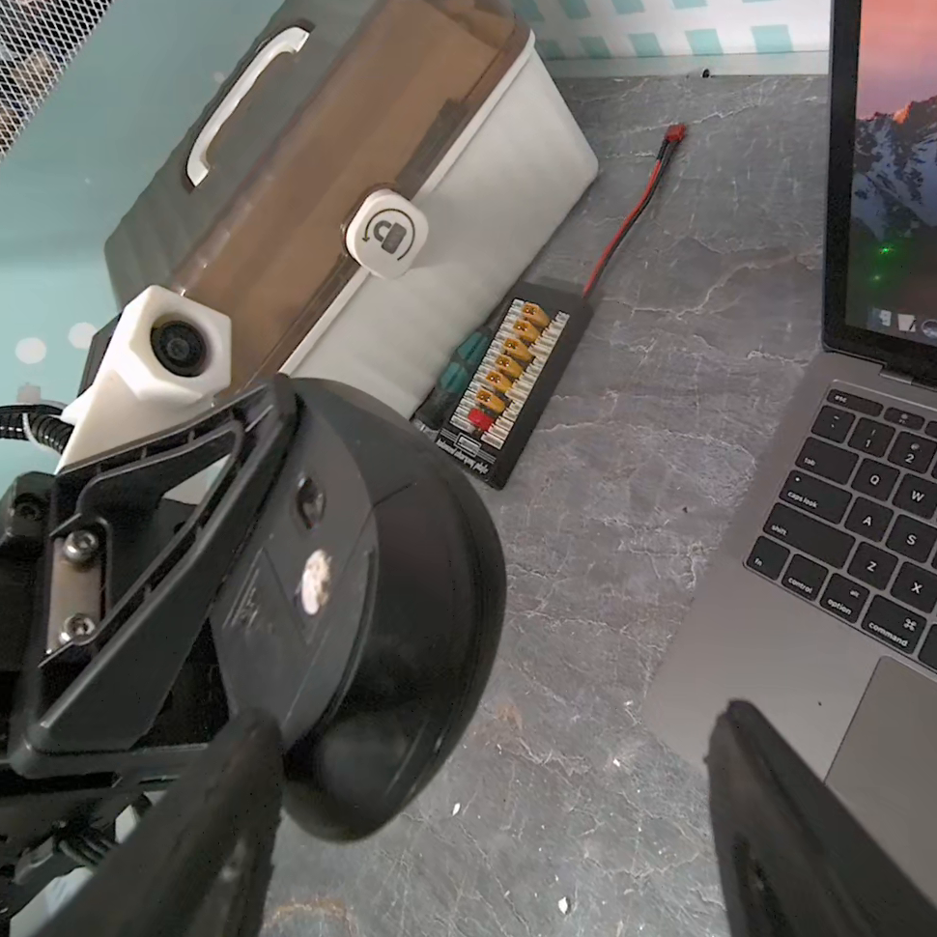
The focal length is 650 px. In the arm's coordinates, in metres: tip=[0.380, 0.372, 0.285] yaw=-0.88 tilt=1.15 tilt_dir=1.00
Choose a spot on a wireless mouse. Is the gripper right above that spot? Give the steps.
Wireless mouse: pixel (376, 591)
Going straight down, the gripper lands at: (839, 832)
Gap right in the image ≈ -0.008 m
Gap up in the image ≈ 0.020 m
Image right, in the arm's axes = (cos(yaw), sin(yaw)) = (cos(-0.88), sin(-0.88)) = (0.637, -0.771)
Image up, in the arm's axes = (-sin(yaw), cos(yaw)) = (0.771, 0.637)
Move = gap right * image right + gap up * image up = -0.008 * (0.637, -0.771) + 0.020 * (0.771, 0.637) = (0.010, 0.019) m
Target = tip + move = (0.380, 0.372) + (0.010, 0.019) = (0.390, 0.391) m
Length of the move = sqrt(0.010^2 + 0.019^2) = 0.021 m
Lined up (within 0.02 m)? 0.021 >= 0.02, so no
